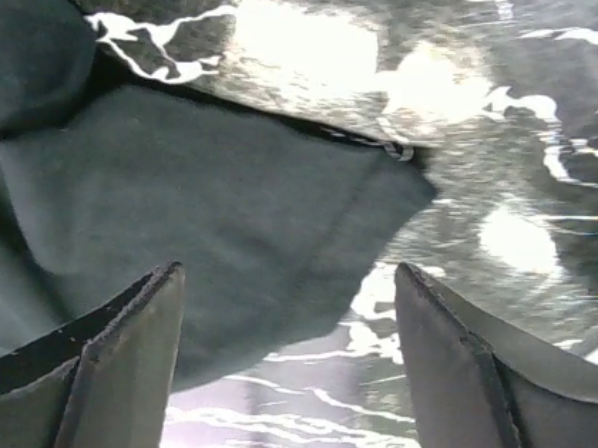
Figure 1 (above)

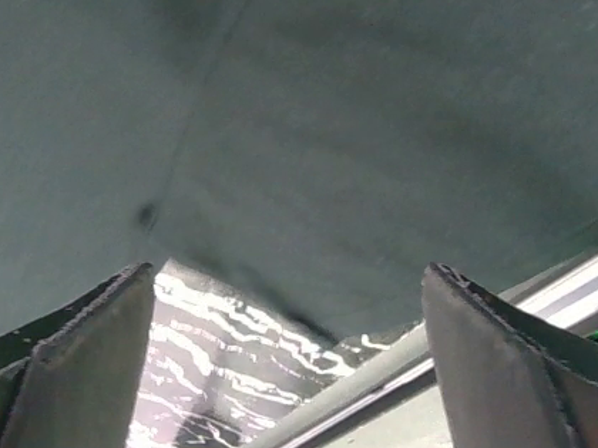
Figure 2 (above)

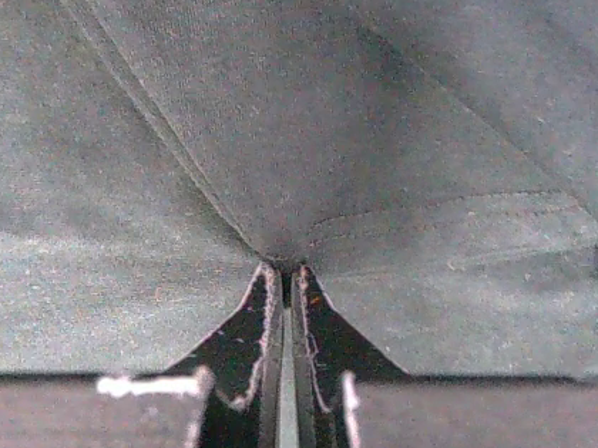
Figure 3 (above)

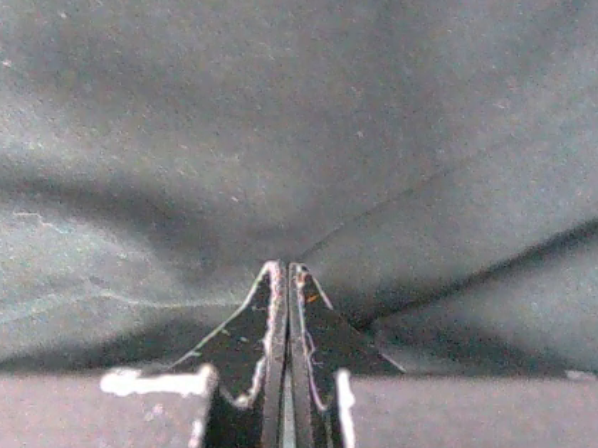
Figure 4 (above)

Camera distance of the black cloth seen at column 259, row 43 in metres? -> 0.149 meters
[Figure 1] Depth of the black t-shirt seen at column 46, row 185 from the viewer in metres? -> 0.184 meters
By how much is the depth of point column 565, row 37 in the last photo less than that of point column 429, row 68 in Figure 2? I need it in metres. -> 0.056 meters
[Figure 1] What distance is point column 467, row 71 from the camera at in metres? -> 0.149 meters
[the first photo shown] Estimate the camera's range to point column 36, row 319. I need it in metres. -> 0.236 meters
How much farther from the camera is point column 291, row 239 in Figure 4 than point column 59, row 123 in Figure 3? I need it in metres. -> 0.046 meters
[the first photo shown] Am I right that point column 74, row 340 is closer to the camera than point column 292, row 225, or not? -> yes
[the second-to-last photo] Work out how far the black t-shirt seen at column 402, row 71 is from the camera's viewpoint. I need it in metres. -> 0.128 meters
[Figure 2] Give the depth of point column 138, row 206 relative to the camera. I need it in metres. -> 0.275 meters
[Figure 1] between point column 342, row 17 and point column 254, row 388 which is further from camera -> point column 254, row 388
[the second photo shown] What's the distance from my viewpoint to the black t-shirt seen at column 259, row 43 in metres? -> 0.202 meters
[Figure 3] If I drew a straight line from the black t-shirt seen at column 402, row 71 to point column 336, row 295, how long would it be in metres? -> 0.067 meters
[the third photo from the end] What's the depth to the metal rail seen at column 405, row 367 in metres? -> 0.336 meters
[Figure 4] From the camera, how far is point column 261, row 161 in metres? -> 0.162 meters
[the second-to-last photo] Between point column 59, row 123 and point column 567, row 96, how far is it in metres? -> 0.117 meters
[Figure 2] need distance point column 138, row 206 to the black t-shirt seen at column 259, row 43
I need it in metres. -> 0.113 meters
